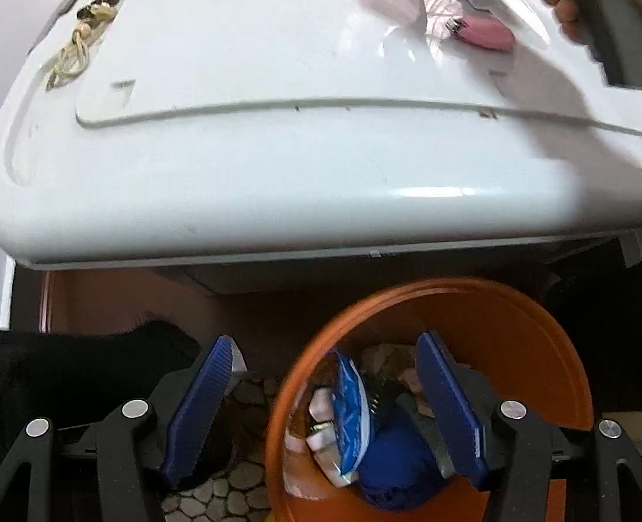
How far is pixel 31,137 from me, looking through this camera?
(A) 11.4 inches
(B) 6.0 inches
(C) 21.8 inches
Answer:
B
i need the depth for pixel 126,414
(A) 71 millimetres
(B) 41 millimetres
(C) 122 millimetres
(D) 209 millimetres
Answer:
A
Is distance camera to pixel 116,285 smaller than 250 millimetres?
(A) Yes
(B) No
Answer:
B
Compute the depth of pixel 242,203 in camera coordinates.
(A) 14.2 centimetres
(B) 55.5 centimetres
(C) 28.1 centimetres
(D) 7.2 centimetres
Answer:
A
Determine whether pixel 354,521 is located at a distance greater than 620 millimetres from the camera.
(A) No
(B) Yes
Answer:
A
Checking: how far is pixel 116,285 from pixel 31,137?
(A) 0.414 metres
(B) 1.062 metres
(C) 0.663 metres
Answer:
A
